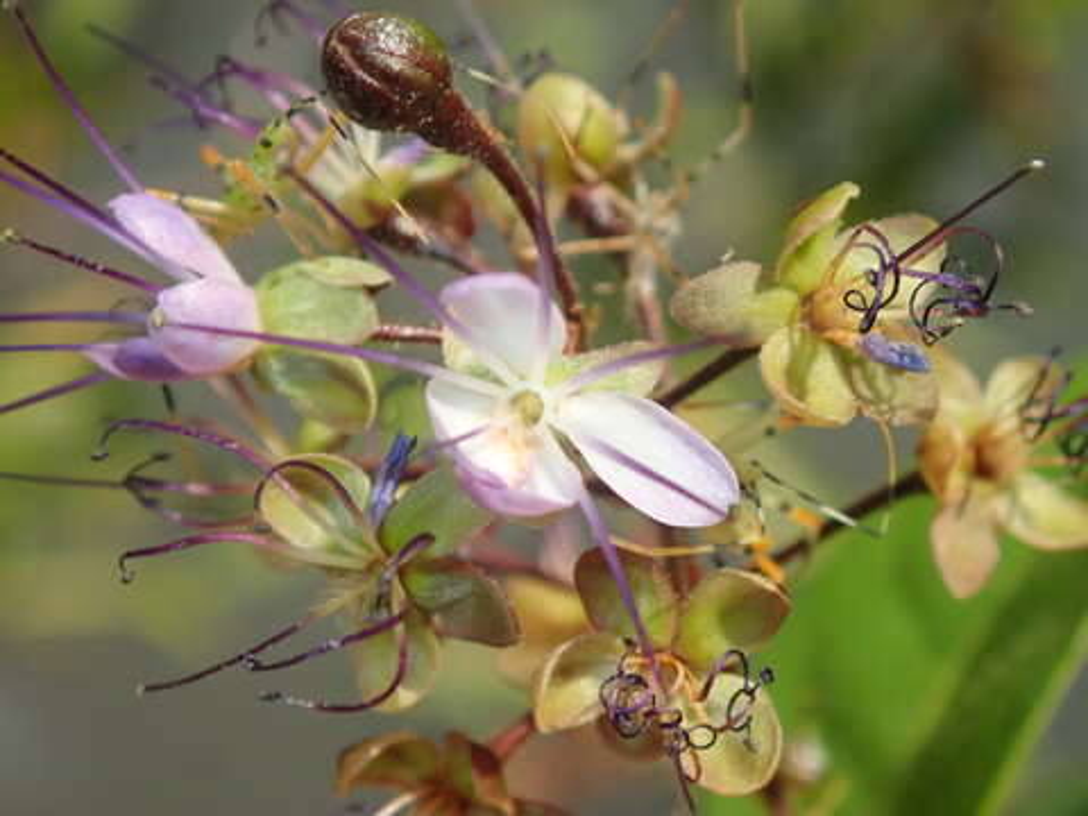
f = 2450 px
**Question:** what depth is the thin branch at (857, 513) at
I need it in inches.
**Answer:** 4.4 inches

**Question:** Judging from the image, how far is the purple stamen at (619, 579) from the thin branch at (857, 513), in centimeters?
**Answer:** 2.0 centimeters

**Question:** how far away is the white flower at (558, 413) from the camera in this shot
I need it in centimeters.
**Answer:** 9.7 centimeters

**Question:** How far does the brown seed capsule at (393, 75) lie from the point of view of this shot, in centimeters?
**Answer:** 9.4 centimeters

